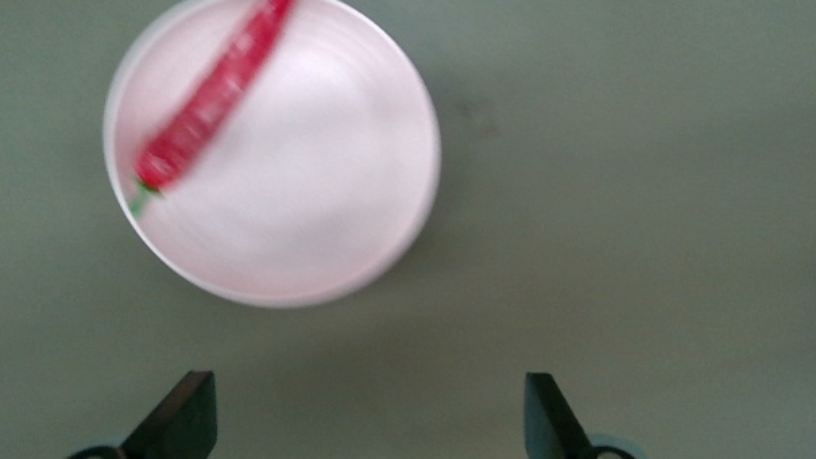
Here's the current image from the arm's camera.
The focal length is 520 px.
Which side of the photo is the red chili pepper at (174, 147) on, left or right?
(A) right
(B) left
(B) left
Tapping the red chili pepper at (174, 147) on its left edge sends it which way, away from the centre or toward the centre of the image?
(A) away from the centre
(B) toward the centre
(B) toward the centre
